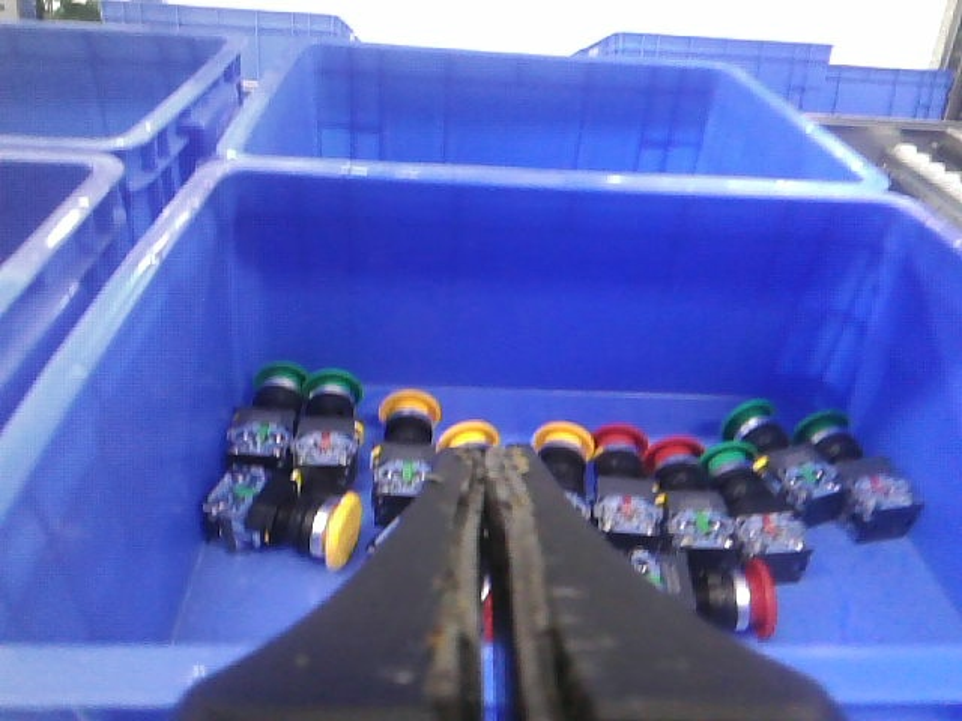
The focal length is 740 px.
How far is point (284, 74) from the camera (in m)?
0.583
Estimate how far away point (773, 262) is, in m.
0.469
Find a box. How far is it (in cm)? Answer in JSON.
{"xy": [412, 105], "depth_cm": 71.2}
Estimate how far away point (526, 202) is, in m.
0.437
